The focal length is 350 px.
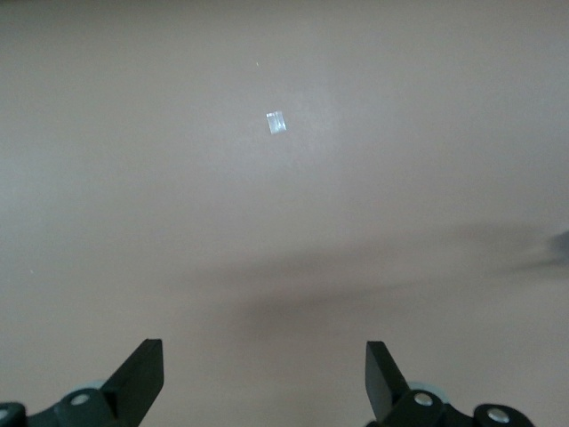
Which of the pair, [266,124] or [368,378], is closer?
[368,378]

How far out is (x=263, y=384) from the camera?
23.34 inches

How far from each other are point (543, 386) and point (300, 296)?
17.42 inches

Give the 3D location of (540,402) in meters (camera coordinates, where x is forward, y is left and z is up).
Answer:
(0.586, -0.434, -0.317)

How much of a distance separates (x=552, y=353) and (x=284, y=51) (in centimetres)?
65.8

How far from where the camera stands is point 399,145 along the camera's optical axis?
0.530 metres

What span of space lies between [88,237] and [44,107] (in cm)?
21.4

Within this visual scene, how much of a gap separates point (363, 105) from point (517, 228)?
0.315 metres

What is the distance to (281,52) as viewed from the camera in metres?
0.514

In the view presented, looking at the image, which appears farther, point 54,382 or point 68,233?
point 54,382

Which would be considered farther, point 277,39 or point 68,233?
point 68,233

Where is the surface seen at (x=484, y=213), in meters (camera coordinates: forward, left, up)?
(0.543, -0.312, 0.005)

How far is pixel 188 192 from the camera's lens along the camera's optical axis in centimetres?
54.8

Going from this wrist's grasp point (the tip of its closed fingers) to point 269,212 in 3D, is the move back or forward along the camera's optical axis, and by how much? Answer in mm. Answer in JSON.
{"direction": "forward", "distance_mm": 385}

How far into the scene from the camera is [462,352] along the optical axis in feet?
1.892

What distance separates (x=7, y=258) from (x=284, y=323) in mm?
475

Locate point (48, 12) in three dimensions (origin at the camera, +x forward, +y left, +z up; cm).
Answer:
(51.4, 35.8, 30.6)

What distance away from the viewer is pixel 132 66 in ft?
1.712

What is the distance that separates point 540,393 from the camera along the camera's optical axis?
0.584 meters

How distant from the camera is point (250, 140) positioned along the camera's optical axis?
534mm

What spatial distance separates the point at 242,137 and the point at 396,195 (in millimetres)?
257

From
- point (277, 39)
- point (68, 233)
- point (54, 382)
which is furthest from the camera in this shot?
point (54, 382)

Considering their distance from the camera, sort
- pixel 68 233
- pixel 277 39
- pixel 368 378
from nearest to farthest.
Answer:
pixel 368 378 < pixel 277 39 < pixel 68 233

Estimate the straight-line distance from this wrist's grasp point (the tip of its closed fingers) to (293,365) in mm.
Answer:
464

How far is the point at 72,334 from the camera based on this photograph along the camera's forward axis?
1.928ft

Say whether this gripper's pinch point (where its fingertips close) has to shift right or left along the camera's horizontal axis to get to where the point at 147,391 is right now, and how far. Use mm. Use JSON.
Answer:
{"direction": "left", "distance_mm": 45}

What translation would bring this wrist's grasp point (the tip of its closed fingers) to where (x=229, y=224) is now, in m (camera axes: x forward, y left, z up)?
(0.390, 0.082, 0.051)
